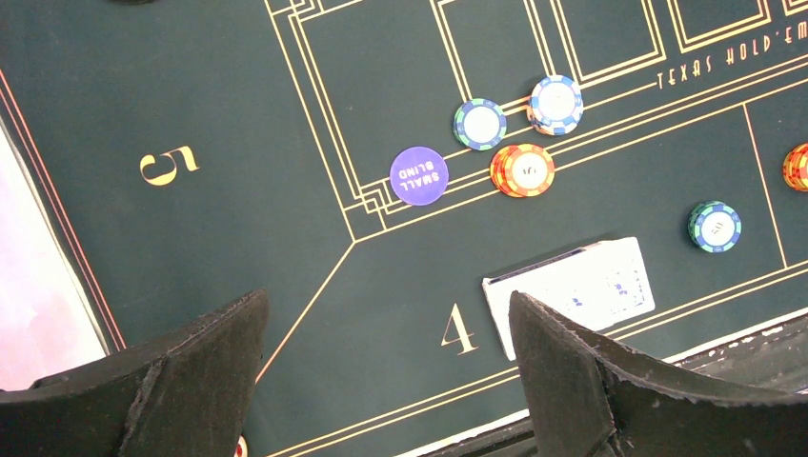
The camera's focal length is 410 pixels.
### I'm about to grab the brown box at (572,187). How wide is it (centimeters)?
not found

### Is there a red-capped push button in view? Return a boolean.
false

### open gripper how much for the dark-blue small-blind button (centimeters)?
4.7 cm

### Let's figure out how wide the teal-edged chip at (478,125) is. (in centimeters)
4.2 cm

